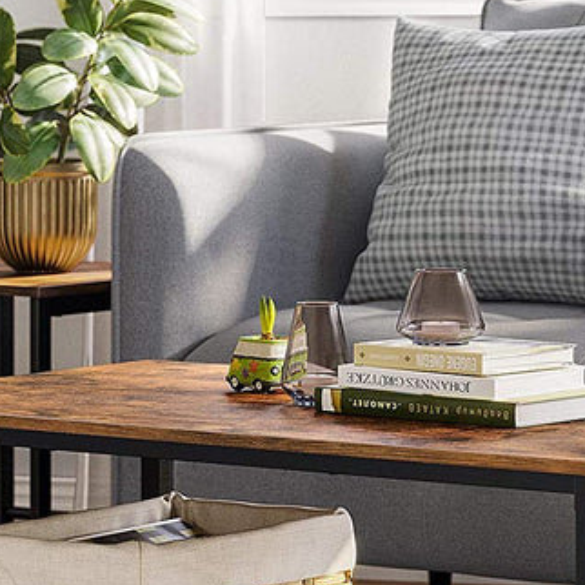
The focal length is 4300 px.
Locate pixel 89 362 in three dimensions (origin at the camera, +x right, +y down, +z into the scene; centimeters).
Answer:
(-40, 14, 860)

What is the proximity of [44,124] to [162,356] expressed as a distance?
35.2 inches

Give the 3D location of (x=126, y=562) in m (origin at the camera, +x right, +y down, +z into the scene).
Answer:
(-0.18, 0.30, 4.76)

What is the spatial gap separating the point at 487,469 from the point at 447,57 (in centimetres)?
308

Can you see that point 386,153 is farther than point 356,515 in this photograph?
Yes

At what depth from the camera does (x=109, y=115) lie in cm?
749

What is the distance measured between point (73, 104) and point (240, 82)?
0.99 m

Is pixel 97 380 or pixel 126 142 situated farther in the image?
pixel 126 142

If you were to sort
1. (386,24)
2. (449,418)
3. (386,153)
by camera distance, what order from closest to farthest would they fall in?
(449,418)
(386,153)
(386,24)

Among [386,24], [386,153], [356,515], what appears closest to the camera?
[356,515]

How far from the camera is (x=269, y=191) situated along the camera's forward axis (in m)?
7.00

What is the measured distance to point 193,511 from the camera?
5318 mm

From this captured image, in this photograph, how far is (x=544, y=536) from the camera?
599 centimetres

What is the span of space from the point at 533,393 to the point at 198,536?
2.65ft

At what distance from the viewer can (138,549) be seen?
4.76 m

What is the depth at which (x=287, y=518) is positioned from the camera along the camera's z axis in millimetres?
5184

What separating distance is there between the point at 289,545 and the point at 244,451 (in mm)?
571

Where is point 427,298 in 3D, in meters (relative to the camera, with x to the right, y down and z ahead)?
(0.15, 0.01, 4.73)

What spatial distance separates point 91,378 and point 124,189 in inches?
56.3

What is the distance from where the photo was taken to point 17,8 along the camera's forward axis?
344 inches

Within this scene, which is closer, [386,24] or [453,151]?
[453,151]

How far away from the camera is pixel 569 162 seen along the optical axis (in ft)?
22.5

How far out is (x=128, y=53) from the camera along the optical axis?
7.44 m
